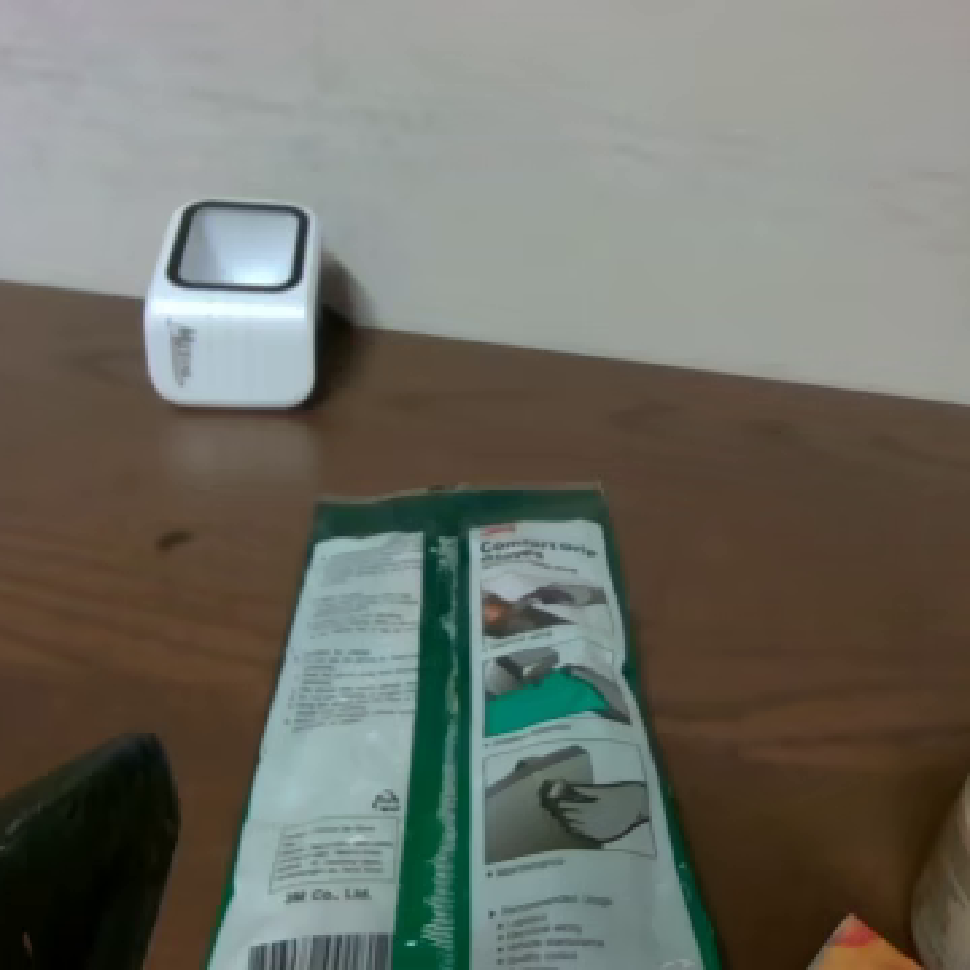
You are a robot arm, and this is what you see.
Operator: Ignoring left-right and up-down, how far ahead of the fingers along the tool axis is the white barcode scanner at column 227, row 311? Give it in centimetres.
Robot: 39.5 cm
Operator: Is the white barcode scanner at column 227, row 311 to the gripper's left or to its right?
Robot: left
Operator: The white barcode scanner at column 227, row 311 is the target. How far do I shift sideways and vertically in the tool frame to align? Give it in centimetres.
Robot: left: 20.5 cm; down: 4.1 cm
